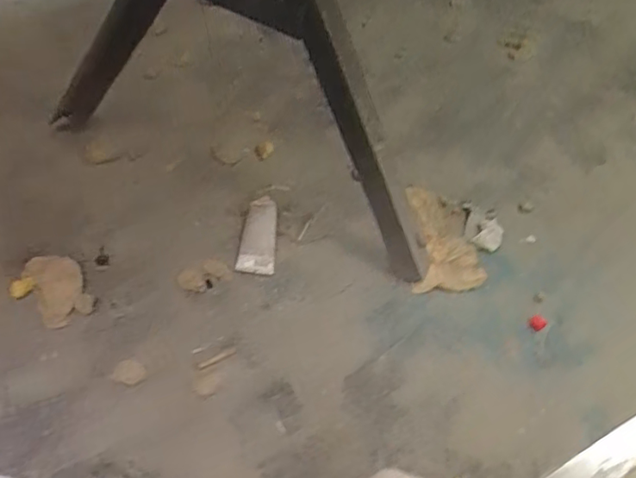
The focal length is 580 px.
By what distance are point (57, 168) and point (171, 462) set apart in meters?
0.497

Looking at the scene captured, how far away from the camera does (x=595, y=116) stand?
1120 mm

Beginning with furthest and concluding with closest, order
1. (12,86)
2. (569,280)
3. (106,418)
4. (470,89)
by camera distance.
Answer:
(470,89)
(12,86)
(569,280)
(106,418)

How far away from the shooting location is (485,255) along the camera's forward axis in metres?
0.874

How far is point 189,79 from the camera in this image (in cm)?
125.3

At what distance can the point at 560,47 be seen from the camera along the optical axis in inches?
50.54

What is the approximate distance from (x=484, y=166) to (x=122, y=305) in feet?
2.092

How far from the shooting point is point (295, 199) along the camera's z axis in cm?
92.0

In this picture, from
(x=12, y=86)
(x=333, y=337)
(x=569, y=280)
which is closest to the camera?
(x=333, y=337)

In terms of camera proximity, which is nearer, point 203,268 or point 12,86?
point 203,268

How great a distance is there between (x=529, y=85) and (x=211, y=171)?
0.677m

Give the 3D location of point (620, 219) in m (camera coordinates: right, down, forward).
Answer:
(0.492, -0.032, 0.950)

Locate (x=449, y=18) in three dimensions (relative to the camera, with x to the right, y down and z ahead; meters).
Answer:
(0.298, -0.500, 1.324)

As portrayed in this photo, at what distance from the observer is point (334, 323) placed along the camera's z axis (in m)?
0.772

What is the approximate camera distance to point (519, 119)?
43.42 inches

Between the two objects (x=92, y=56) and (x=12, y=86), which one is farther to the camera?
(x=12, y=86)

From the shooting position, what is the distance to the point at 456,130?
3.542 ft

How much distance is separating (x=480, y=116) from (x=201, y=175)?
1.810ft

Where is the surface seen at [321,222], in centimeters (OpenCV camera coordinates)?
(0.5, -2.5, 87.1)

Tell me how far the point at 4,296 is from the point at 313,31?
1.659 feet

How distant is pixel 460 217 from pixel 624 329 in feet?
0.918

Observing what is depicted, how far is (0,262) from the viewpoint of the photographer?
2.556 feet

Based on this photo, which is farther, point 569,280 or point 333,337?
point 569,280
